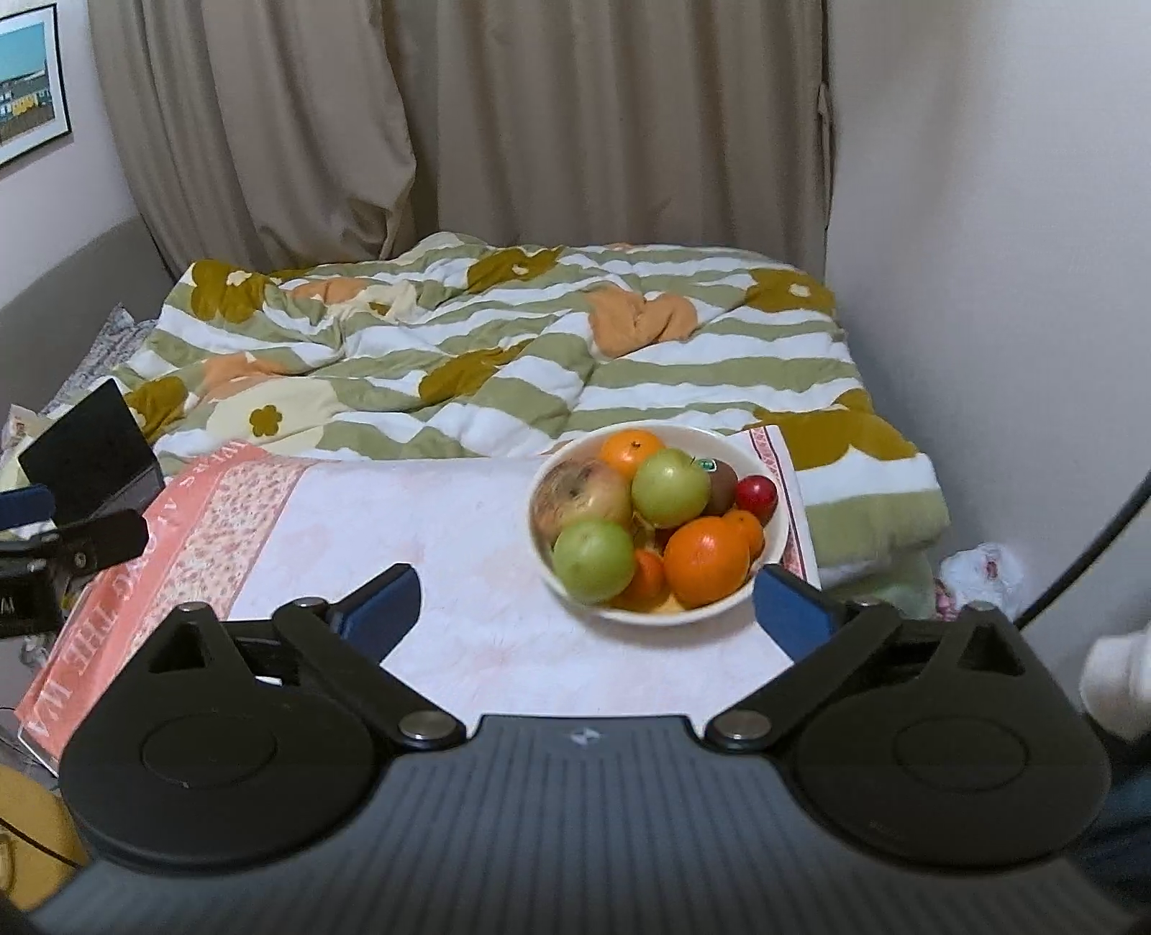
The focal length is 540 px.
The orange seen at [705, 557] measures 6 cm across.
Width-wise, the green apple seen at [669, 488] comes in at 5 cm.
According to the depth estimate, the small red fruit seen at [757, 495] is 38 cm from the camera.
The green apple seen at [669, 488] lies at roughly 35 cm from the camera.
